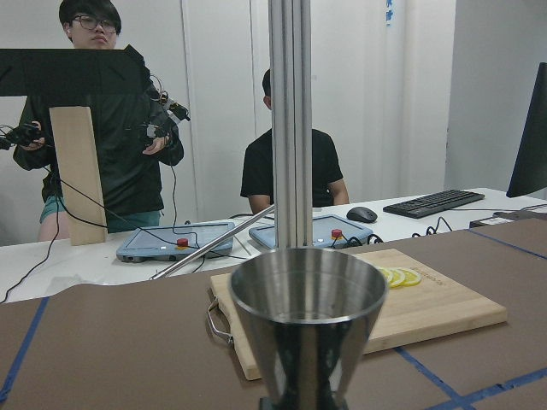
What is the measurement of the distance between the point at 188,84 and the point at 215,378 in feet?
7.45

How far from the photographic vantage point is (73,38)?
4.801 ft

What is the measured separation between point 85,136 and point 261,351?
3.579ft

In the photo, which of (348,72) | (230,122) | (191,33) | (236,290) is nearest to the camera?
(236,290)

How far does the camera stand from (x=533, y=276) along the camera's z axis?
24.21 inches

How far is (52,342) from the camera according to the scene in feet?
1.57

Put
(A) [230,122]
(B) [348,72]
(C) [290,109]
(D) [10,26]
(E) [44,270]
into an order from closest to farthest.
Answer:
(C) [290,109], (E) [44,270], (D) [10,26], (A) [230,122], (B) [348,72]

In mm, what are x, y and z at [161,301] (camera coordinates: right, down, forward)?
(-161, 136, 572)

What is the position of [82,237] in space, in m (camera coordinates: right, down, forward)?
(-0.563, 0.088, 1.168)

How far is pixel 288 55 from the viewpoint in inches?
24.36

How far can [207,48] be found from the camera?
2417 millimetres

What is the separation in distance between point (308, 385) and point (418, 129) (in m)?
2.64

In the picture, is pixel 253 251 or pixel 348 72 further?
pixel 348 72

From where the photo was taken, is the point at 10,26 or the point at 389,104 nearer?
the point at 10,26

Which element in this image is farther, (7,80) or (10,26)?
(10,26)

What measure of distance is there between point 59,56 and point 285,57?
2.451 feet

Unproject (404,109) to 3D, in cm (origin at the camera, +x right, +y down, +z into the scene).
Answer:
(87.6, -65.5, 266.6)

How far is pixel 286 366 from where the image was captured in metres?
0.19

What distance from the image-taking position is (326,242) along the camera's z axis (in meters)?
1.03

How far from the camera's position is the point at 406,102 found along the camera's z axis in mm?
2649

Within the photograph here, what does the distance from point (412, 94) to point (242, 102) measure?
3.624 ft

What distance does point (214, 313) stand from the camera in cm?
52.5

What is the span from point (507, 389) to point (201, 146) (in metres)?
2.33
